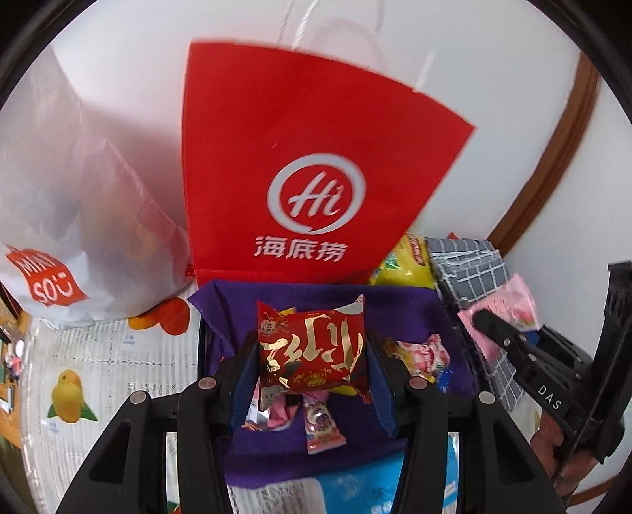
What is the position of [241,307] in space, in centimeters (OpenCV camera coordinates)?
(-8.1, 3.9, 27.2)

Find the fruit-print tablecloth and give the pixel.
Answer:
(99, 368)

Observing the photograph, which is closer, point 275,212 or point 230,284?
point 275,212

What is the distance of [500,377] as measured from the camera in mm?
271

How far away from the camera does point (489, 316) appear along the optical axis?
0.15 m

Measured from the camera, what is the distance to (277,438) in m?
0.20

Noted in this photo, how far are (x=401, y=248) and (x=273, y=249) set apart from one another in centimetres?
22.2

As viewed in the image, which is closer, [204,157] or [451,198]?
[204,157]

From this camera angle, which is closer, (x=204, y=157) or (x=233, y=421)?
(x=233, y=421)

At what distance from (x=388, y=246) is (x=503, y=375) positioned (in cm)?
30.1

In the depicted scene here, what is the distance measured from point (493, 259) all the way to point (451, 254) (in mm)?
125

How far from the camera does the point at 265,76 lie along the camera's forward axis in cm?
11.1

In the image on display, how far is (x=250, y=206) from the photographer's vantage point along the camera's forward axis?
0.20 metres

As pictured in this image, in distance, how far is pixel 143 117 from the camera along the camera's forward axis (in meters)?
0.18

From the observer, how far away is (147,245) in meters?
0.20

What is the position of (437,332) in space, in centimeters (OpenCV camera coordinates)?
(18.5, 8.4, 31.4)

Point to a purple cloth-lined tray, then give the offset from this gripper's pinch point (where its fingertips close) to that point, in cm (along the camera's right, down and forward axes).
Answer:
(403, 308), offset (13.5, 1.6, 20.4)

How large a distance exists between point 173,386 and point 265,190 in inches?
8.40

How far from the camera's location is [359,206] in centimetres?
21.6
